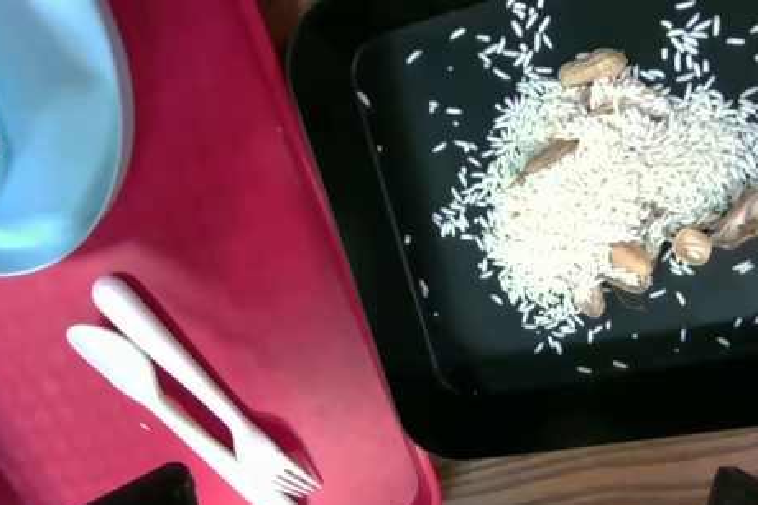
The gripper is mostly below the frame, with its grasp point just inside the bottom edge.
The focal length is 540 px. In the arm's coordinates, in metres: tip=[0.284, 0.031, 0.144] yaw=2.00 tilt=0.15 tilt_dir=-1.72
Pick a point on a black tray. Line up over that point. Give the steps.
Black tray: at (490, 400)
Where the gripper would land: (496, 259)
Offset right in the picture ≈ -0.001 m
Offset up in the picture ≈ -0.071 m
Picture right, in the arm's axes = (cos(yaw), sin(yaw)) = (cos(2.00), sin(2.00)) = (-0.416, 0.909)
Picture up, in the arm's axes = (-sin(yaw), cos(yaw)) = (-0.909, -0.416)
Move = offset right × picture right + offset up × picture up = -0.001 × (-0.416, 0.909) + (-0.071) × (-0.909, -0.416) = (0.065, 0.029) m
New position = tip + move = (0.284, 0.031) + (0.065, 0.029) = (0.349, 0.060) m
Length of the move = √(0.065² + 0.029²) = 0.071 m
Lined up before moving (within 0.02 m)? 0.071 ≥ 0.02, so no
